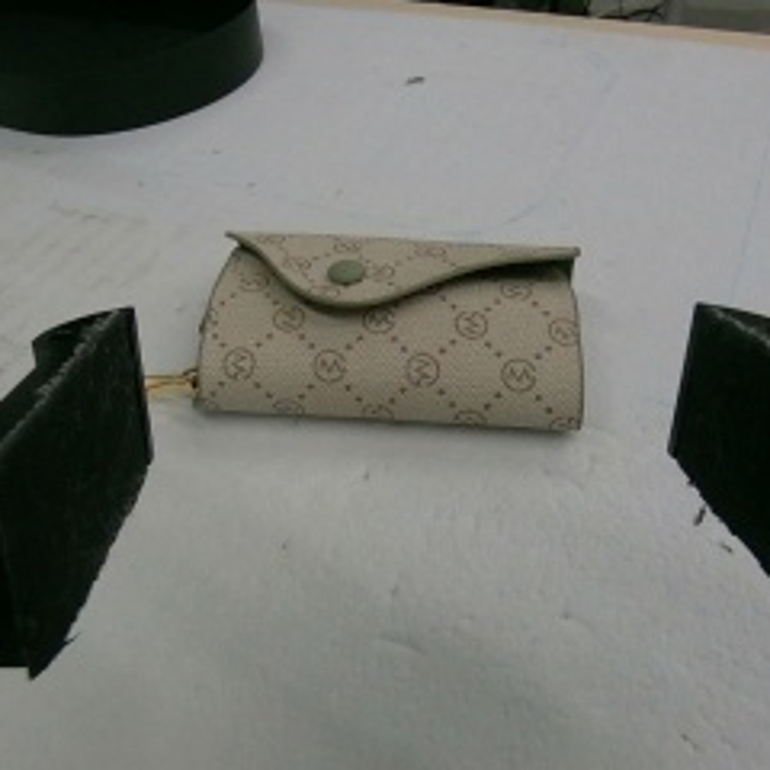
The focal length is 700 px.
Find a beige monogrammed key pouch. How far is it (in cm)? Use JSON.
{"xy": [364, 328], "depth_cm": 18.3}
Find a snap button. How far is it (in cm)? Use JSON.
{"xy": [348, 271], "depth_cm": 18.9}
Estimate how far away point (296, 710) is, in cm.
14.0
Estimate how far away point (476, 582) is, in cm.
15.6
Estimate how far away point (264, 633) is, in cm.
15.2
